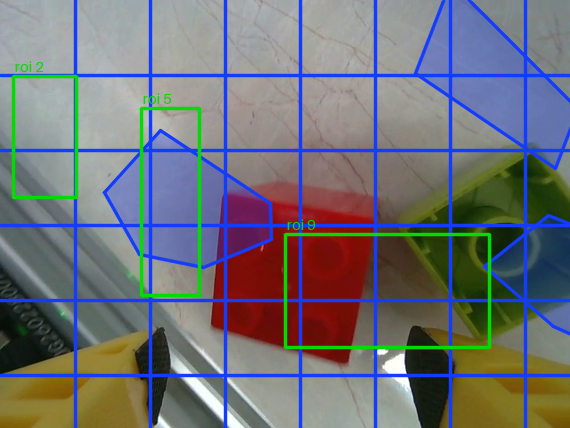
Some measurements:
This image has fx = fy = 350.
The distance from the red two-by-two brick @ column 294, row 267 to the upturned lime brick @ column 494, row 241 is 5.7 cm.
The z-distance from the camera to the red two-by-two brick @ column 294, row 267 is 7.0 cm.
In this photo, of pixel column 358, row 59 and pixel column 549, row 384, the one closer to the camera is pixel column 549, row 384.
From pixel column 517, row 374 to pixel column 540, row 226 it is 3.9 cm.
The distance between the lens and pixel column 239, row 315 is 7.4 cm.
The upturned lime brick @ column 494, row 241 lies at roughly 9.1 cm from the camera.
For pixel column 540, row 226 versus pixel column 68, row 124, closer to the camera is pixel column 540, row 226.
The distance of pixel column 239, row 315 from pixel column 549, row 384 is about 6.0 cm.
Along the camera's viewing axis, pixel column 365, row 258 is 6.7 cm out.
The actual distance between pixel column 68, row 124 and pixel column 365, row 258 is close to 12.0 cm.
